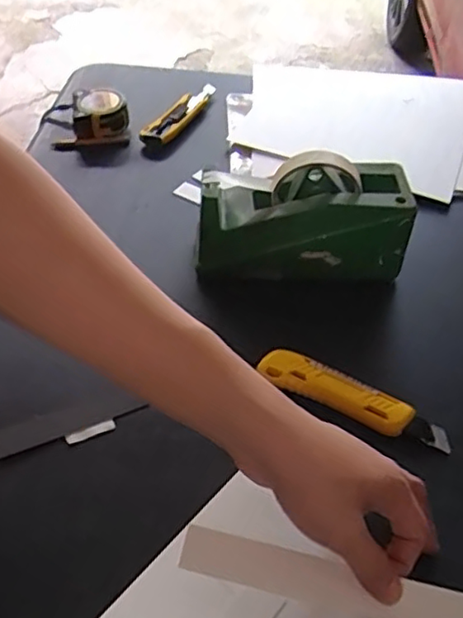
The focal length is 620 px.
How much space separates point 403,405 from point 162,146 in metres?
0.446

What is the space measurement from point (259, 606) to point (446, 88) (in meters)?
0.758

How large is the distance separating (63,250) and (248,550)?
20.4 centimetres

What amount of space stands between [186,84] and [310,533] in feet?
2.306

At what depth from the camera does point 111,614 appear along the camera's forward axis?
0.400m

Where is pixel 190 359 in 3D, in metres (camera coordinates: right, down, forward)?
(-0.022, 0.027, 0.336)

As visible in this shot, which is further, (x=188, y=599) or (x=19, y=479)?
(x=19, y=479)

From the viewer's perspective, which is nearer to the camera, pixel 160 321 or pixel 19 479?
pixel 160 321

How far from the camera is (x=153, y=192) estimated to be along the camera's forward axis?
71.0 cm

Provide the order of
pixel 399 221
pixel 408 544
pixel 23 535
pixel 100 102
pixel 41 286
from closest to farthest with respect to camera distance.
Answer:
pixel 41 286
pixel 408 544
pixel 23 535
pixel 399 221
pixel 100 102

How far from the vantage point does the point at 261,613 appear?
40.3cm

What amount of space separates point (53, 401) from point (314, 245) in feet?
0.881

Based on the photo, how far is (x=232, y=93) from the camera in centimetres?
85.0

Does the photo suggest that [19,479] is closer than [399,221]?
Yes

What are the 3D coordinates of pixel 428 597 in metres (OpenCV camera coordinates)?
(0.117, 0.169, 0.372)

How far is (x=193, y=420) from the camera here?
34.9 cm

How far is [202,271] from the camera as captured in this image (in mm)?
598

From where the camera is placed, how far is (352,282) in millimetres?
606

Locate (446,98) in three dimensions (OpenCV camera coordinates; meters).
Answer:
(0.307, -0.301, 0.856)

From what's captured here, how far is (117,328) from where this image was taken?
336 millimetres

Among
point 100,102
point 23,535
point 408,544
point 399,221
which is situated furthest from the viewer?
point 100,102

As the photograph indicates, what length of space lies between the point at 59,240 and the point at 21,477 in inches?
8.60

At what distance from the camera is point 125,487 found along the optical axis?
1.525 ft
